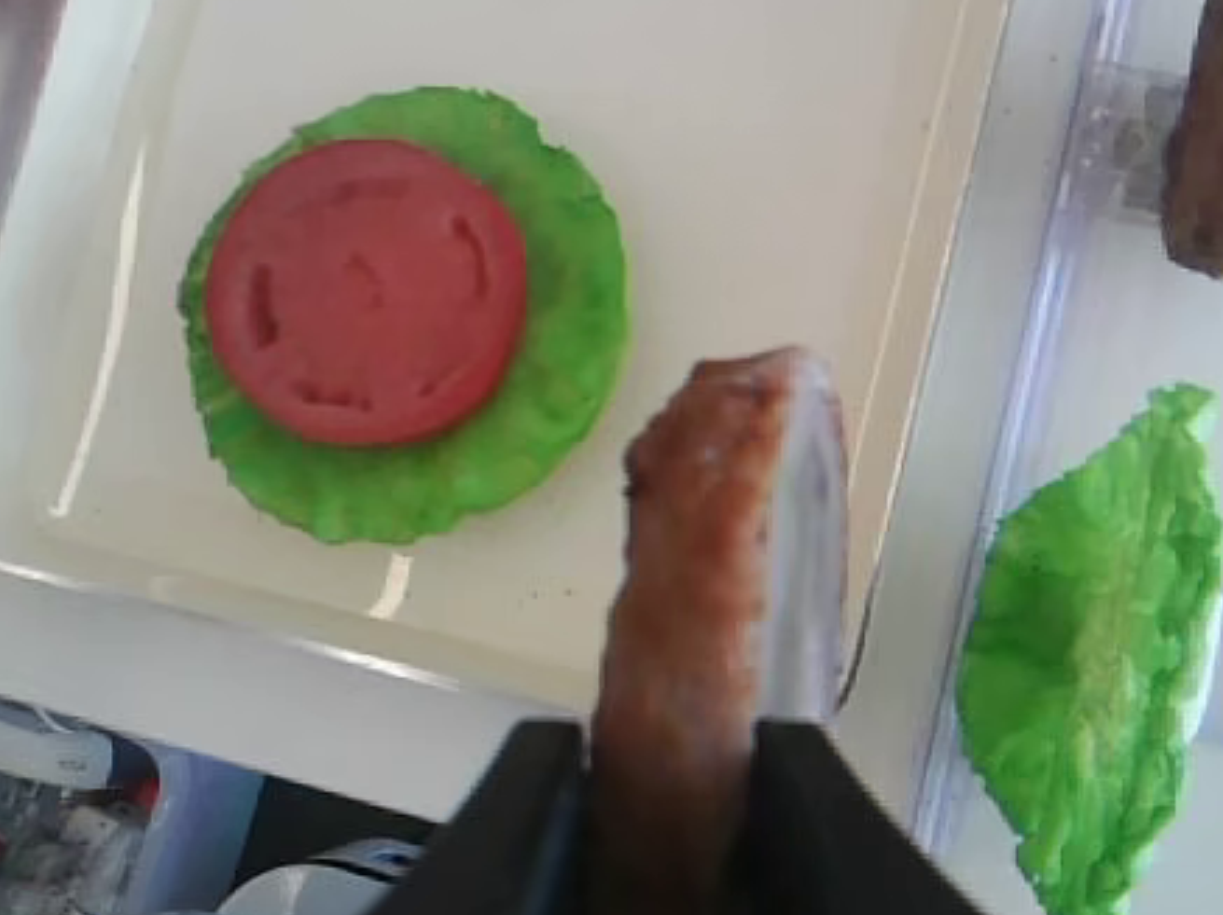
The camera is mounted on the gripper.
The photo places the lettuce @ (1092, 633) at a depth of 304 millimetres.
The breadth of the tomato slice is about 84 millimetres.
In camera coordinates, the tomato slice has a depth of 350 millimetres.
